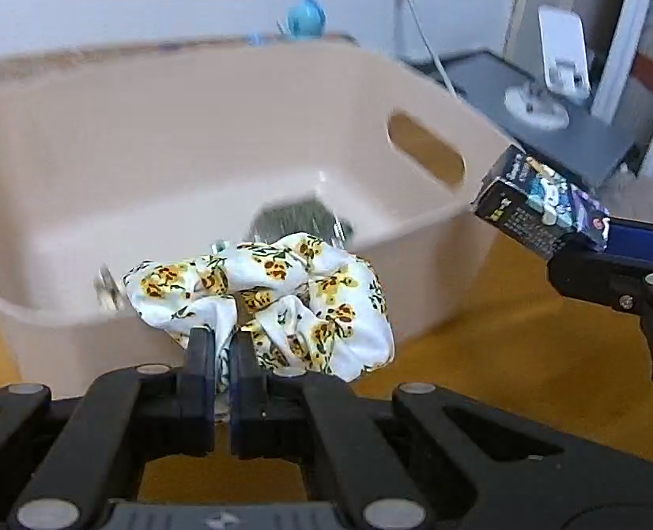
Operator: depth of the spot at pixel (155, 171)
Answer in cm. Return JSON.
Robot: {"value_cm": 39.3}
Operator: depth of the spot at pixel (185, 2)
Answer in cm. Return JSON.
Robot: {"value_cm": 64.9}
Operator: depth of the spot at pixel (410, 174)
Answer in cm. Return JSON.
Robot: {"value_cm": 41.4}
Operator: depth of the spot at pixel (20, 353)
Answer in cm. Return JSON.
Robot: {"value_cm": 20.0}
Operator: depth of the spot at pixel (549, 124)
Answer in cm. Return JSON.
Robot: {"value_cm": 73.1}
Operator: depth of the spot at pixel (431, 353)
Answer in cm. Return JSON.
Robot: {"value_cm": 36.0}
